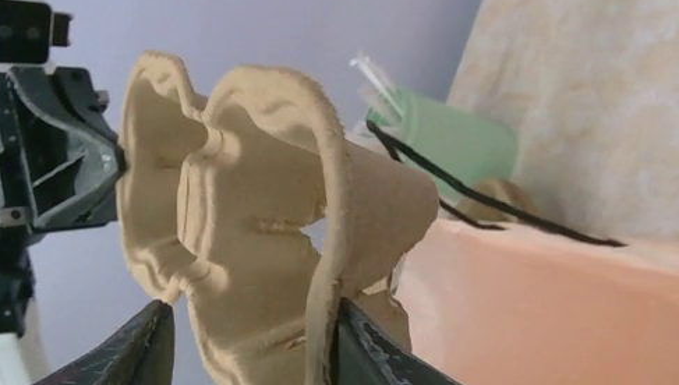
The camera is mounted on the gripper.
Between the surface at (230,342) and the surface at (393,13), the one lying at greater depth is the surface at (393,13).
The distance of the surface at (379,169) from the surface at (406,64) is about 80.7 centimeters.
The surface at (378,112) and the surface at (393,13) are 26.4 centimeters apart.
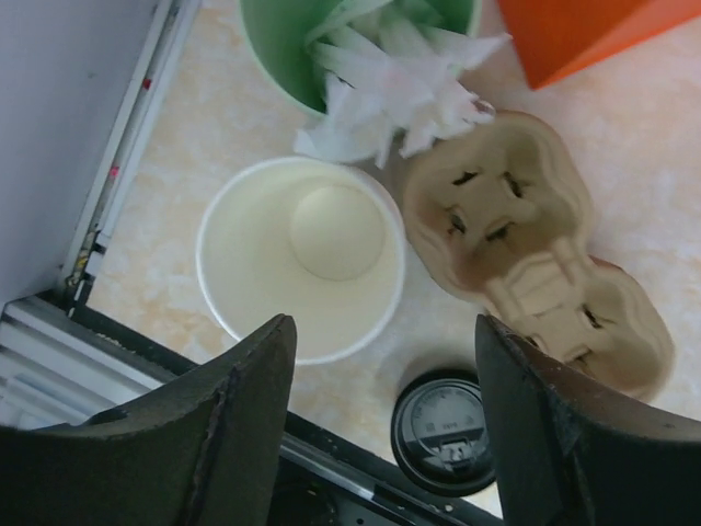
Between the surface at (504,61) and the surface at (128,207), the one lying at greater depth is the surface at (128,207).
The distance of the surface at (128,207) from the surface at (437,476) is about 32.9 centimeters.
The surface at (82,408) and the surface at (42,386) are 4.2 centimeters apart.
